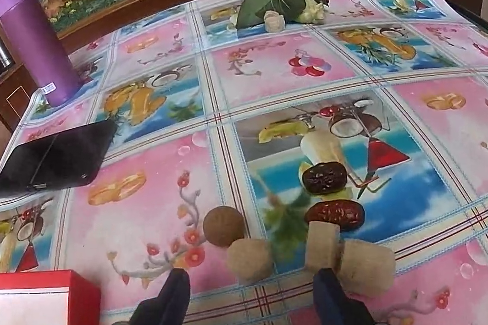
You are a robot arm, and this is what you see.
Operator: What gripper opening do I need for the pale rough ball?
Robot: 2 centimetres
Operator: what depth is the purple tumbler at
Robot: 25 centimetres
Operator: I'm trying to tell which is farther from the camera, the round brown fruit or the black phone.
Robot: the black phone
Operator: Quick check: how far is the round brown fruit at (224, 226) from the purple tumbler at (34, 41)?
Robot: 37 centimetres
